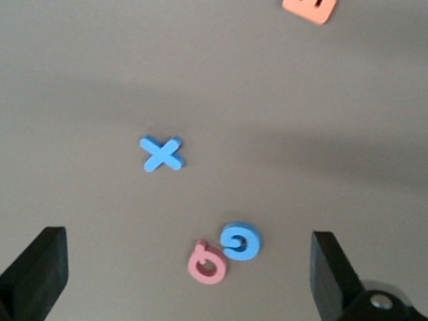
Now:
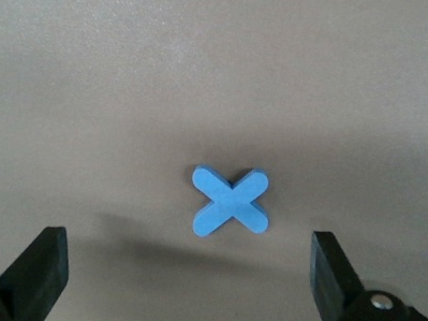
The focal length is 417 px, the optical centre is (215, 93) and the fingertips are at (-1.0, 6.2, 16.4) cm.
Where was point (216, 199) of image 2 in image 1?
[153, 154]
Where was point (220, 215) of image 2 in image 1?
[156, 161]
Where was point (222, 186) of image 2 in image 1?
[155, 147]
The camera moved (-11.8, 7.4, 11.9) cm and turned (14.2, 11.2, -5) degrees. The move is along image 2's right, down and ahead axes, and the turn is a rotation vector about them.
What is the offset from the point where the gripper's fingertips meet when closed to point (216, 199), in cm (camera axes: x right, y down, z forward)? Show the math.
Same point in image 1: (153, 154)
Lens distortion: small
With the camera's turn undone = (153, 154) rotated by (-14.2, -11.2, 5) degrees = (47, 262)
Parallax in x = 47 - 216 = -169 px
Pixels from centre = 47 - 215 = -168 px
Depth = (focal length * move right - pixels from centre * move ahead) / parallax = (417 * (-11.8) - (-168) * 11.9) / (-169) = (-4920.6 - (-1999.2)) / (-169) = -2921.4 / (-169) = 17.3 cm
Right of the camera = (x - centre x) * depth / focal length = (216 - 215) * 17.3 / 417 = 0.0 cm
Down from the camera = (y - centre y) * depth / focal length = (199 - 93) * 17.3 / 417 = 4.4 cm
Offset = (right, down, depth) - fingertips = (0.0, 4.4, 17.3) - (-1.0, 6.2, 16.4) = (1.0, -1.8, 0.9) cm
Between the fingers? maybe
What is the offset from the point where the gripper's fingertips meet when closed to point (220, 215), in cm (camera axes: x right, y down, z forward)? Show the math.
Same point in image 1: (156, 161)
Lens distortion: small
With the camera's turn undone = (156, 161) rotated by (-14.2, -11.2, 5) degrees = (49, 271)
Parallax in x = 49 - 220 = -171 px
Pixels from centre = 49 - 215 = -166 px
Depth = (focal length * move right - pixels from centre * move ahead) / parallax = (417 * (-11.8) - (-166) * 11.9) / (-171) = (-4920.6 - (-1975.4)) / (-171) = -2945.2 / (-171) = 17.2 cm
Right of the camera = (x - centre x) * depth / focal length = (220 - 215) * 17.2 / 417 = 0.2 cm
Down from the camera = (y - centre y) * depth / focal length = (215 - 93) * 17.2 / 417 = 5.0 cm
Offset = (right, down, depth) - fingertips = (0.2, 5.0, 17.2) - (-1.0, 6.2, 16.4) = (1.2, -1.2, 0.8) cm
Between the fingers? maybe
